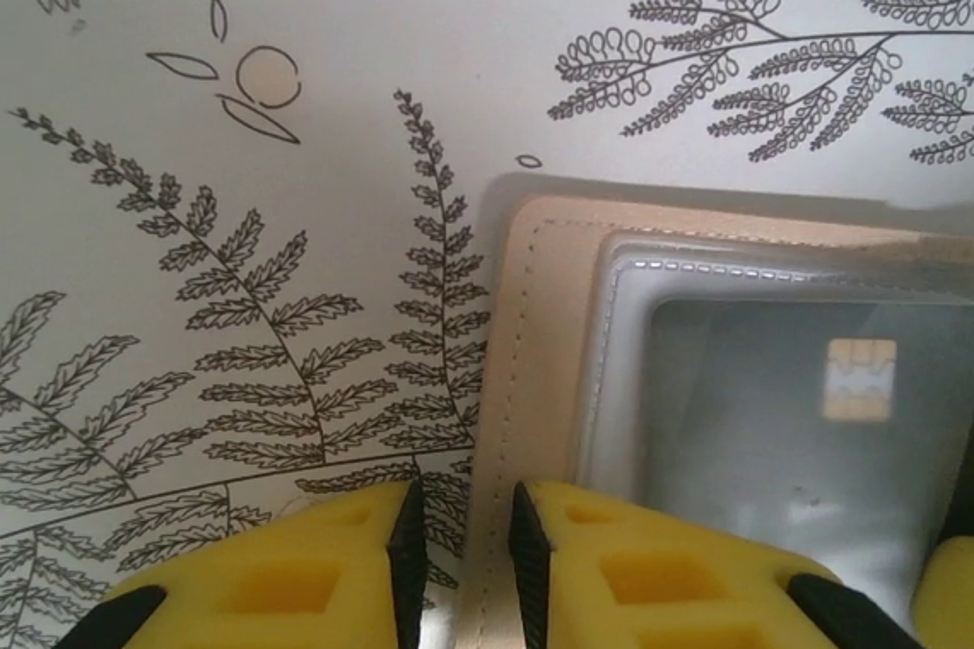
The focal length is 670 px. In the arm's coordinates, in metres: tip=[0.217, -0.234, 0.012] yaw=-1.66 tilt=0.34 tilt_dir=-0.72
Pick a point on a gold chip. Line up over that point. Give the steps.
Gold chip: at (863, 378)
Spot straight below the gripper: (478, 509)
Offset right in the picture ≈ 0.059 m
Offset up in the picture ≈ 0.015 m
Picture right, in the arm's axes = (cos(yaw), sin(yaw)) = (cos(-1.66), sin(-1.66)) = (-0.089, -0.996)
Picture up, in the arm's axes = (-sin(yaw), cos(yaw)) = (0.996, -0.089)
Move = offset right × picture right + offset up × picture up = 0.059 × (-0.089, -0.996) + 0.015 × (0.996, -0.089) = (0.010, -0.060) m
Goal = tip + move = (0.217, -0.234) + (0.010, -0.060) = (0.227, -0.294) m
Length of the move = √(0.010² + (-0.060)²) = 0.061 m
Lined up before moving (within 0.02 m)? 0.061 ≥ 0.02, so no
